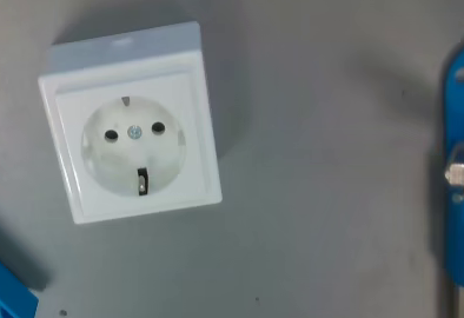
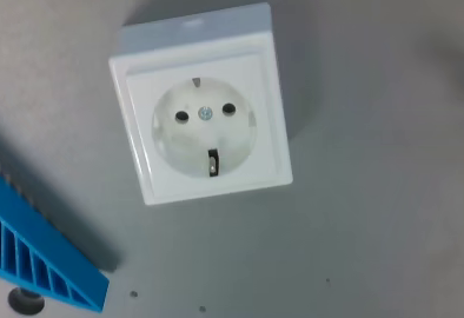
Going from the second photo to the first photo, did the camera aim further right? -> yes
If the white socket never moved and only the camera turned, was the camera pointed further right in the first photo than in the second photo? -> yes
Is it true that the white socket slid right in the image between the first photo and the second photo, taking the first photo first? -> yes
